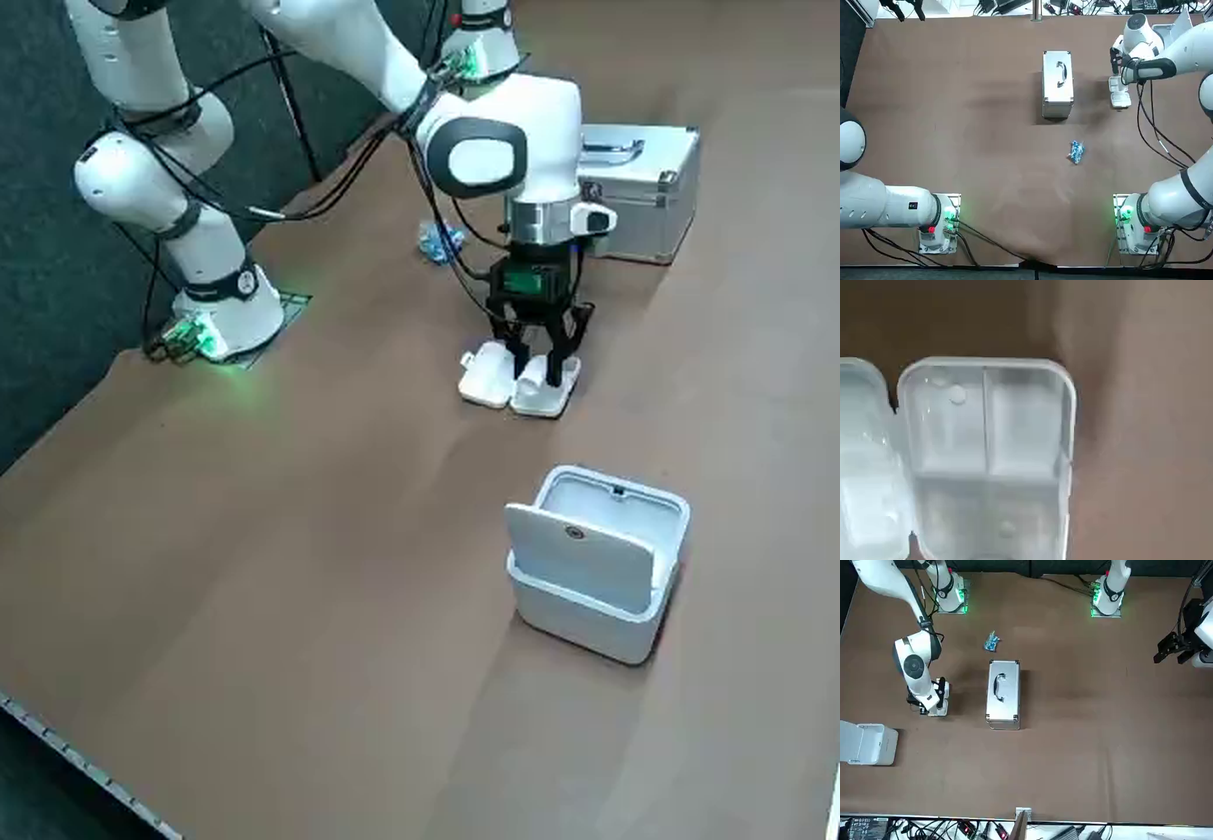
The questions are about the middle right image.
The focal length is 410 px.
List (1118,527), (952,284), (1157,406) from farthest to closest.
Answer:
1. (1118,527)
2. (1157,406)
3. (952,284)

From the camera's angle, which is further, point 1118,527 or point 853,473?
point 1118,527

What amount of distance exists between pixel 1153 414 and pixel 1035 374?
6.6cm

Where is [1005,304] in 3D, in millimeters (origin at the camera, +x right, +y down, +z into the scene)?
(-9, -47, 173)

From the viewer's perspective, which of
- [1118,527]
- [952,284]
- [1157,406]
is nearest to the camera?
[952,284]

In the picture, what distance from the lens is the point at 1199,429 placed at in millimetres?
197

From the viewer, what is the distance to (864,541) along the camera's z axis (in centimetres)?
19.8

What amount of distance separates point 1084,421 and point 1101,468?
1.10 inches

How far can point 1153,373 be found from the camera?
0.186m

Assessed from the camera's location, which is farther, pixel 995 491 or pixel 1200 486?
pixel 1200 486

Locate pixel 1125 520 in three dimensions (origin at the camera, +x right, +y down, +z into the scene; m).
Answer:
(0.054, 0.054, 0.216)

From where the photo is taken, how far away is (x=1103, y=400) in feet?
0.624

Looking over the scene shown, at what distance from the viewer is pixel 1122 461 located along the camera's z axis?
20.2 cm

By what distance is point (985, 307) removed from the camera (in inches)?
6.82

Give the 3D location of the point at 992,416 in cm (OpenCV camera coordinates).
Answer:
(-1.5, -0.1, 17.4)

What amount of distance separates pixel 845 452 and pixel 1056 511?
99mm

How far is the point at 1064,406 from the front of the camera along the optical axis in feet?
0.540

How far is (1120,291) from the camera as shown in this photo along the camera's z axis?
17.2 cm

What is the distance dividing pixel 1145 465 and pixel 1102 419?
0.113 feet

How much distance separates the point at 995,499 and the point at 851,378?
80 millimetres

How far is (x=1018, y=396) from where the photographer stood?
169 mm

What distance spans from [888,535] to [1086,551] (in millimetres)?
108
